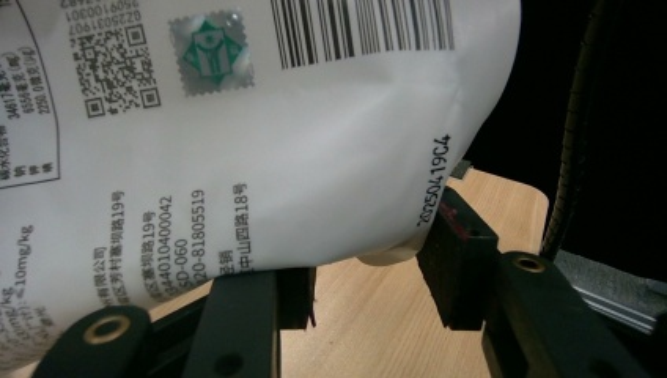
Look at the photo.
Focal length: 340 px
Along the camera's viewing axis, pixel column 140, row 114 is 0.06 m out.
The z-distance from the camera to pixel column 395, row 66 is 0.06 m.
Of the two, pixel column 373, row 364 and pixel column 271, row 126, the one nearest the camera is pixel column 271, row 126.
